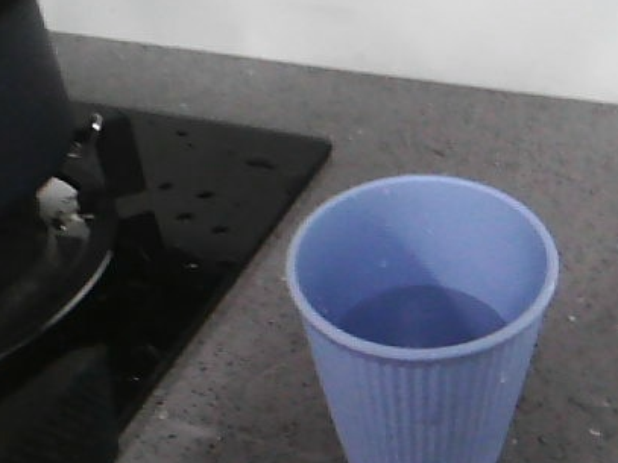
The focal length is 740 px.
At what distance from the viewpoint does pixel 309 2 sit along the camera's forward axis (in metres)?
0.53

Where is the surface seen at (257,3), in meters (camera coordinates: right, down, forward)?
(-0.038, -0.167, 0.545)

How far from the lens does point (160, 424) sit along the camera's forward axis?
0.32 metres

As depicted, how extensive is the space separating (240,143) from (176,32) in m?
0.17

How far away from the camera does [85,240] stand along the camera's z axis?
40.1 cm

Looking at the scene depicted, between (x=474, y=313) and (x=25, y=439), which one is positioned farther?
(x=474, y=313)

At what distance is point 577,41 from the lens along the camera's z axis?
18.46 inches

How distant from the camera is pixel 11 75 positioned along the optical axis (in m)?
0.32

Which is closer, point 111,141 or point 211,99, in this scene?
point 111,141

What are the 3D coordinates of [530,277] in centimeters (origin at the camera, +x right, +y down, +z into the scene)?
(7.0, 1.5, 23.1)

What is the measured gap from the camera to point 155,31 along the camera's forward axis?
1.964 ft

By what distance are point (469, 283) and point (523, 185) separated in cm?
17.7

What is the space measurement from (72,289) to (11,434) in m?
0.29

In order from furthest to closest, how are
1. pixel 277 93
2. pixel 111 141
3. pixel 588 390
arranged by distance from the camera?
pixel 277 93, pixel 111 141, pixel 588 390

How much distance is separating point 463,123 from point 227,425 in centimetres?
25.6

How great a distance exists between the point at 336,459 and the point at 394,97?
0.28m

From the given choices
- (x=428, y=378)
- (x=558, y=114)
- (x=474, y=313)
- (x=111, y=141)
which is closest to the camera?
(x=428, y=378)

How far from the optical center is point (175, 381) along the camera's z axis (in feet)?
1.11

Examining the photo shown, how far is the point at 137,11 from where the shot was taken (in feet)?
1.94

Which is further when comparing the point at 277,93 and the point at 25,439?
the point at 277,93

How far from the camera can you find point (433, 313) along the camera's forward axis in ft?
0.89

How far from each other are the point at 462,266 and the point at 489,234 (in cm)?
1.8

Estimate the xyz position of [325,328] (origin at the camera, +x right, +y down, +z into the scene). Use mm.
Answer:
(5, 27, 208)
